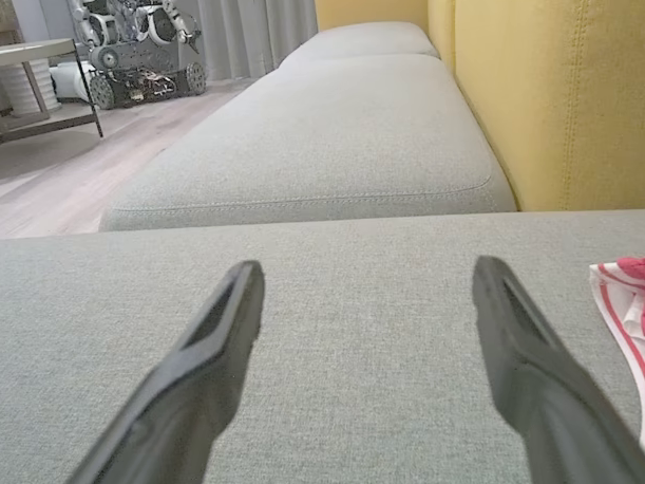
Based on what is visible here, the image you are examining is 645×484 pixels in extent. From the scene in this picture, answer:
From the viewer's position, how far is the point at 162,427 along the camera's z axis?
7.3 cm

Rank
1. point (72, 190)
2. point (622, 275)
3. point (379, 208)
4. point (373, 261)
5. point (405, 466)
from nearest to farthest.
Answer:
1. point (405, 466)
2. point (622, 275)
3. point (373, 261)
4. point (379, 208)
5. point (72, 190)

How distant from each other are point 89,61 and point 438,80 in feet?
9.14

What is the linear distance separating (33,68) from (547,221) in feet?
11.33

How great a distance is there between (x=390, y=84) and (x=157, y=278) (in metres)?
0.83

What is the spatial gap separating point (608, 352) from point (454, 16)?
143.4cm

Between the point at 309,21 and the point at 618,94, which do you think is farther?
the point at 309,21

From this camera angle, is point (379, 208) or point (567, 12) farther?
point (379, 208)

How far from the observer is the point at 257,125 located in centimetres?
85.9

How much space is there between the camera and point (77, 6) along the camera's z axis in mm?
3417

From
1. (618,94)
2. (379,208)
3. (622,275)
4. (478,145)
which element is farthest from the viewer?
(478,145)

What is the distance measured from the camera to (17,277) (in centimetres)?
44.2

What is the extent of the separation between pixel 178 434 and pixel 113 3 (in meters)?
4.01

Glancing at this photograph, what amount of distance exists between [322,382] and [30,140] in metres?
2.91

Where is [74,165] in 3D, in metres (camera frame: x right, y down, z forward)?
(-0.997, -0.309, 2.168)

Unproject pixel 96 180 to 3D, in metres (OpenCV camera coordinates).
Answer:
(-0.816, -0.224, 1.948)

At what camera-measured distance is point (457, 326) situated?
0.30 m

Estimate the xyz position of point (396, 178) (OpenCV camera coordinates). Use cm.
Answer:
(9.3, -8.0, 65.1)

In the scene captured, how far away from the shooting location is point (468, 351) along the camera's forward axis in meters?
0.28

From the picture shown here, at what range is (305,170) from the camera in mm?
689

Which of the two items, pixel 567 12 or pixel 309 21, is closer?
pixel 567 12

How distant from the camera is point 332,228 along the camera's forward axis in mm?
464

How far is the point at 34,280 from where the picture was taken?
0.43 metres
